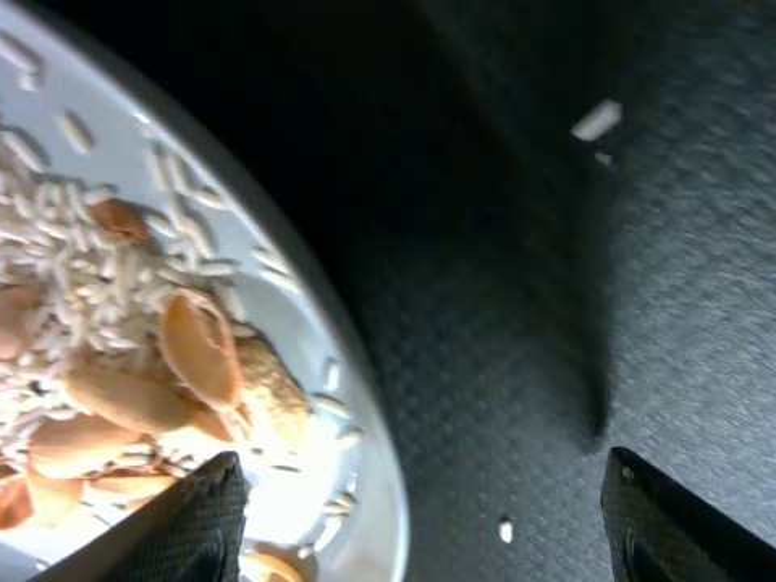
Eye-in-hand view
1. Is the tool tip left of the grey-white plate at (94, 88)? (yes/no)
No
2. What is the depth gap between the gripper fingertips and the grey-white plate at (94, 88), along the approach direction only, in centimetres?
About 1 centimetre.
